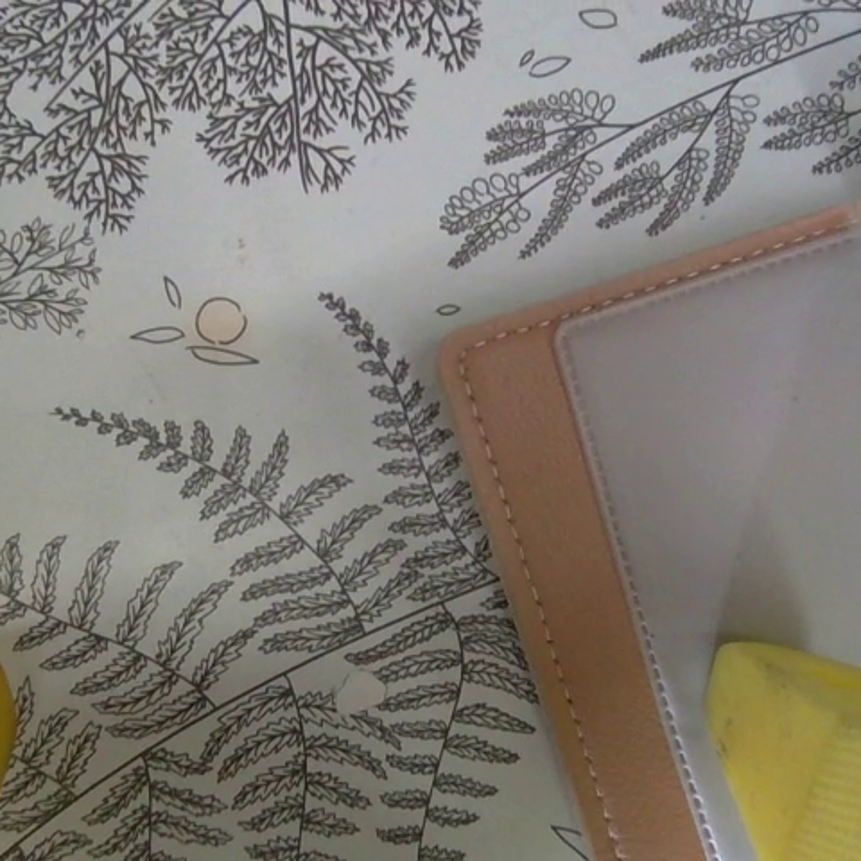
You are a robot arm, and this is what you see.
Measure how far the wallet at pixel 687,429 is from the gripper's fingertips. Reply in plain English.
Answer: About 5.9 cm.
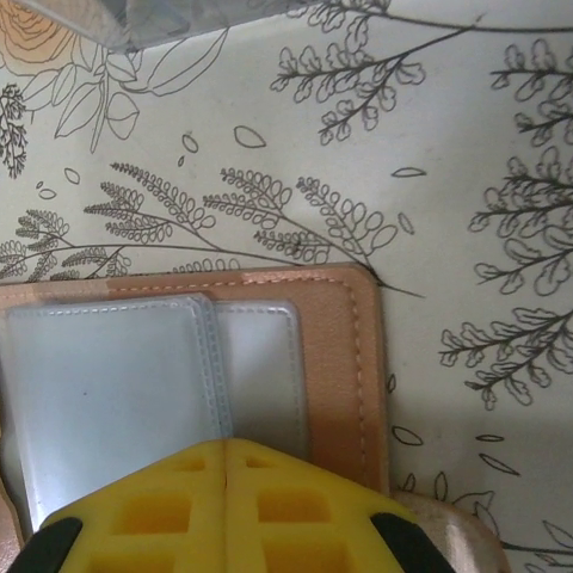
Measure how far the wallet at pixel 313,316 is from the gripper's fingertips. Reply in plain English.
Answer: About 3.5 cm.
